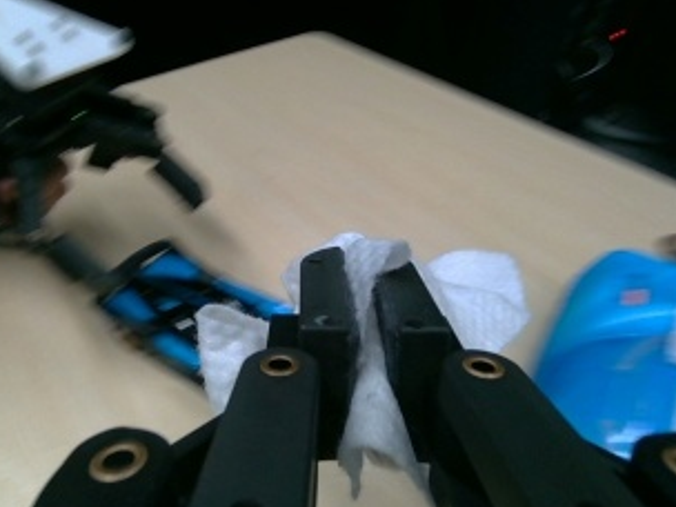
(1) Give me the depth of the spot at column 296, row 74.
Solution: 23.5 inches.
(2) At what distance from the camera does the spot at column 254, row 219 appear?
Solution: 15.2 inches.
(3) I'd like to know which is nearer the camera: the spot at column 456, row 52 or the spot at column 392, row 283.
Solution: The spot at column 392, row 283.
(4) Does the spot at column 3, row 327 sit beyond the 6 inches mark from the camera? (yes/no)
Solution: Yes.
